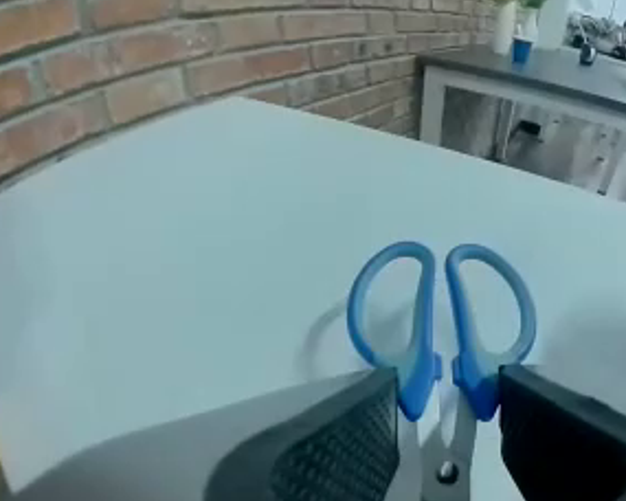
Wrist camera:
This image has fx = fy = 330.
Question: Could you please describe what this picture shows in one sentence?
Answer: A pair of blue-handled scissors is between the dark jaws of a gripper above a white surface, with a brick wall and a grey-topped table behind.

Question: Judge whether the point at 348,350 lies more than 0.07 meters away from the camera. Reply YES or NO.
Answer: YES

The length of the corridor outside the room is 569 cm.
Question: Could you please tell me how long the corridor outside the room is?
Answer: It is 569 cm long.

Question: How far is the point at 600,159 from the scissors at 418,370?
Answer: Looks like 2.720 meters.

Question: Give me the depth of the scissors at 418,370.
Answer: I'd estimate 0.105 meters.

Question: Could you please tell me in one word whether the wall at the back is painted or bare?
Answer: Bare

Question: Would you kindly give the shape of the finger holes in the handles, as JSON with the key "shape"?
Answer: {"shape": "oval"}

